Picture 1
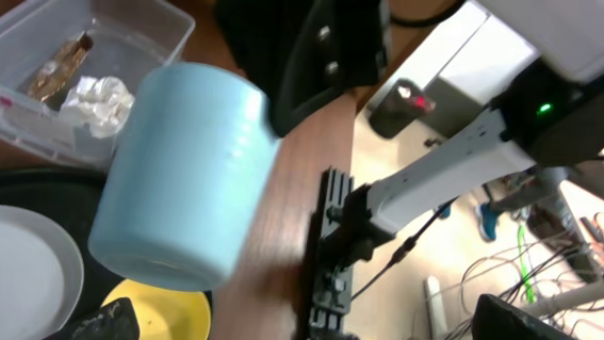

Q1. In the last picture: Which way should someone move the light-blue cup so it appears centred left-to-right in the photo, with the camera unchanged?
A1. right

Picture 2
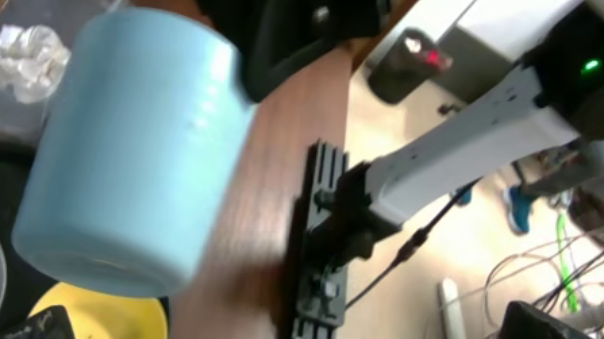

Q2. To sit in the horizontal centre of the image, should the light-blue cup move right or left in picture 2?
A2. right

